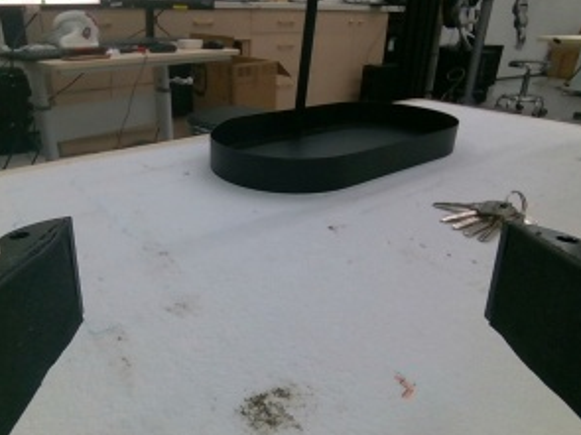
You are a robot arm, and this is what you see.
Could you check which is nearer to the camera, the keys located at 481,213 or the spot at 274,365? Use a full sentence.
Of the keys located at 481,213 and the spot at 274,365, nearest the camera position is the spot at 274,365.

Is it the spot at 572,10 or the spot at 81,174 that's closer to the camera? Use a full sentence.
Between the spot at 572,10 and the spot at 81,174, the one that comes first in depth is the spot at 81,174.

Please estimate how far the keys located at 481,213 lies from the spot at 274,365. Use a full sentence.
distance from the keys located at 481,213 to the spot at 274,365 is roughly 0.8 ft

From this vantage point, how far off is the spot at 367,14? Use a full sentence.
The depth of the spot at 367,14 is 8.5 ft.

